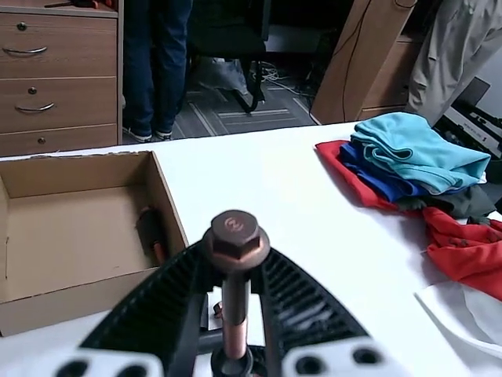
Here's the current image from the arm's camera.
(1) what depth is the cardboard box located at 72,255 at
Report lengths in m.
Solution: 0.336 metres
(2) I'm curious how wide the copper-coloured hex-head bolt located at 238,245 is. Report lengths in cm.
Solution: 1.9 centimetres
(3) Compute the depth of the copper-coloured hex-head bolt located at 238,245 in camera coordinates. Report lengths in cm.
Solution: 11.1 centimetres
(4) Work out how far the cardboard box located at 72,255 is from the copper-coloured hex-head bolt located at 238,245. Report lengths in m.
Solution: 0.283 metres
